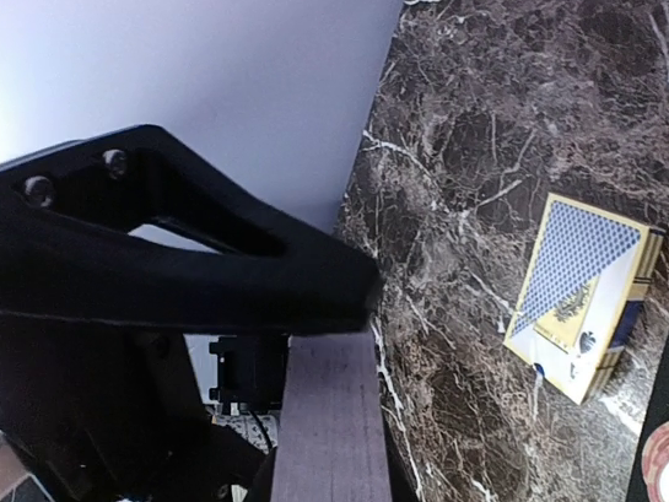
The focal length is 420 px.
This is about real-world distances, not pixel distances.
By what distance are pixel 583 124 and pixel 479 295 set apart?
0.135 metres

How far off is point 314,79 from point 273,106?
60 mm

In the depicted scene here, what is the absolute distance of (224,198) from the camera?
0.085 metres

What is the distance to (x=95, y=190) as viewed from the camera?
3.26 inches

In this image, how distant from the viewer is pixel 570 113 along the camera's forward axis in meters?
0.209

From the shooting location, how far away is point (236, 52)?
1.429 ft

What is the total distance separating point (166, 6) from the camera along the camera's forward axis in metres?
0.385

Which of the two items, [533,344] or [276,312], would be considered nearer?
[276,312]

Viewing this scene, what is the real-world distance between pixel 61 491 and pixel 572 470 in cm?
23.5

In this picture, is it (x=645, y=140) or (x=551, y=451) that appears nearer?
(x=645, y=140)

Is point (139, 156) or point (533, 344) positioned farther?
point (533, 344)

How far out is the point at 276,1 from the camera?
413mm

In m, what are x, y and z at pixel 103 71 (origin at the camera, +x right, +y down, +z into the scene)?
(-0.266, -0.207, 0.405)

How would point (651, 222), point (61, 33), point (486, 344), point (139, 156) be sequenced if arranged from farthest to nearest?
point (61, 33) > point (486, 344) > point (651, 222) > point (139, 156)

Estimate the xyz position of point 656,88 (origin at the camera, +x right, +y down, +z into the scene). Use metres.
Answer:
(0.158, -0.079, 0.154)

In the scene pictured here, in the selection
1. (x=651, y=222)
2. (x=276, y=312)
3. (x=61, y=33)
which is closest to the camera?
(x=276, y=312)

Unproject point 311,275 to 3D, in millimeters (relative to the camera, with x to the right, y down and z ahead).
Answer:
(-4, 4, 68)

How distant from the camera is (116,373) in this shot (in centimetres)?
9.9

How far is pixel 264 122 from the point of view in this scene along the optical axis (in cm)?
49.1

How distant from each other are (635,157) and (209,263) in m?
0.205

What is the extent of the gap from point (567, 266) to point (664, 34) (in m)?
0.131

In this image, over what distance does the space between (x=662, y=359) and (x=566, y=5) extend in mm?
209

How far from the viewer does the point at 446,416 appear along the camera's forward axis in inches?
11.74
